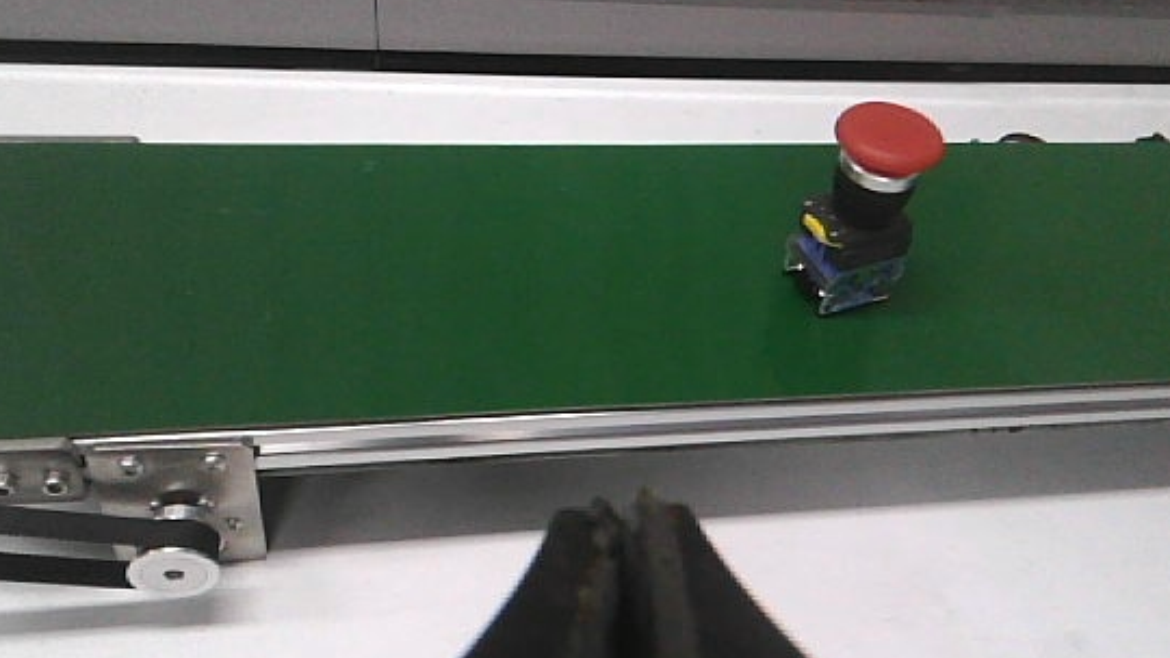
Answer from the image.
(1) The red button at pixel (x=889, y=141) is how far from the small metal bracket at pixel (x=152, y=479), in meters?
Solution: My estimate is 0.268 m.
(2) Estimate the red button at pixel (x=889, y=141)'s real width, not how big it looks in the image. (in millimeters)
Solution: It's about 36 mm across.
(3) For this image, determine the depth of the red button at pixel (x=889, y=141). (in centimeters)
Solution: Close to 36.4 cm.
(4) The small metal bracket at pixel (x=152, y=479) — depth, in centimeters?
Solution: About 34.3 cm.
